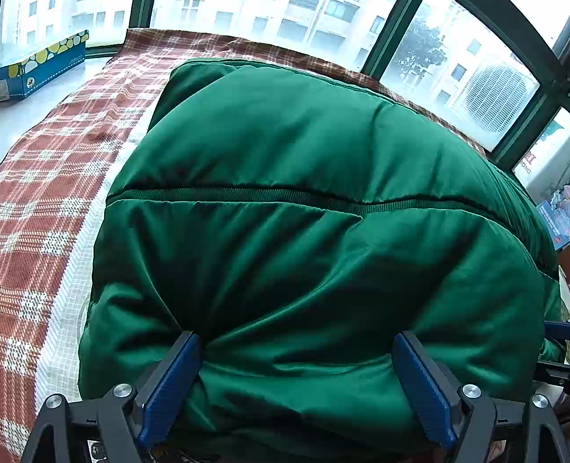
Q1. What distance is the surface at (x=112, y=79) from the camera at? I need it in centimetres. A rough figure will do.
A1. around 34 centimetres

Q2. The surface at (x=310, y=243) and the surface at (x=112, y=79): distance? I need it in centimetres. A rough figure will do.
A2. around 47 centimetres

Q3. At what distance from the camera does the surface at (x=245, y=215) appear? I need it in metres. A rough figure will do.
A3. around 0.11 metres

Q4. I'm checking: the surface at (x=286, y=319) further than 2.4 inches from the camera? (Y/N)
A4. Y

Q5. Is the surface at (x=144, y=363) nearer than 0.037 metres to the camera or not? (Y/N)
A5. N

